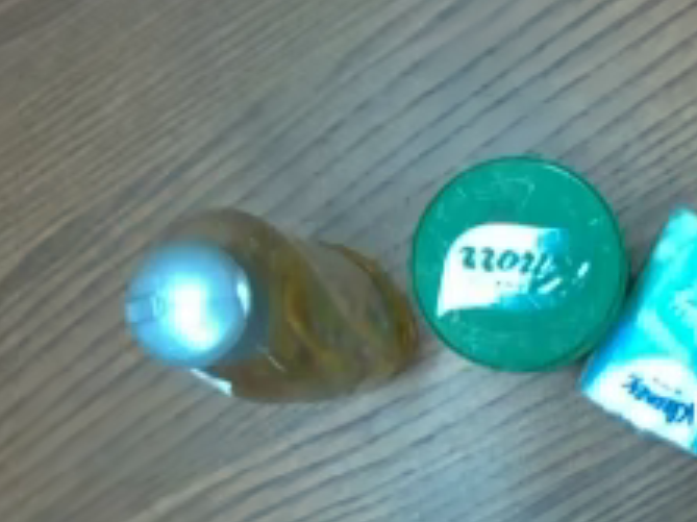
the depth at pixel x=392, y=495?

15.3 inches

How far is it from pixel x=392, y=495 over to pixel x=576, y=511?

2.8 inches

Say the depth of pixel x=536, y=451.

14.8 inches

